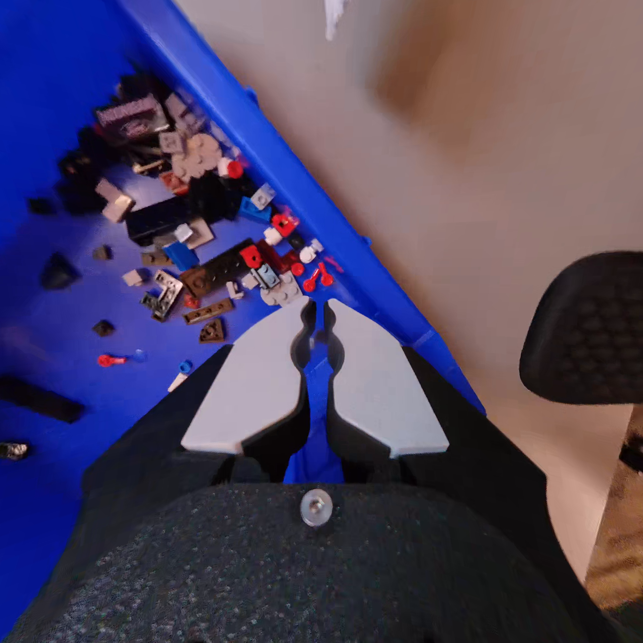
What depth would a depth sensor at the camera report for the point at x=30, y=32? Report lengths in cm. Roughly is fine.
Roughly 9 cm.
What depth would a depth sensor at the camera report for the point at x=343, y=158? Report lengths in cm. Roughly is fine.
Roughly 16 cm.
What depth would a depth sensor at the camera report for the point at x=630, y=14? Report lengths in cm. Roughly is fine.
Roughly 15 cm.
What depth would a depth sensor at the camera report for the point at x=331, y=361? Report lengths in cm. Roughly is fine.
Roughly 11 cm.
What depth would a depth sensor at the camera report for the point at x=601, y=104? Report lengths in cm. Roughly is fine.
Roughly 17 cm.
What depth would a depth sensor at the camera report for the point at x=566, y=435? Report lengths in cm. Roughly is fine.
Roughly 26 cm.
How far does the camera sit from the point at x=247, y=432? Report lengths in cm. Roughly is fine.
I'd say 7 cm.
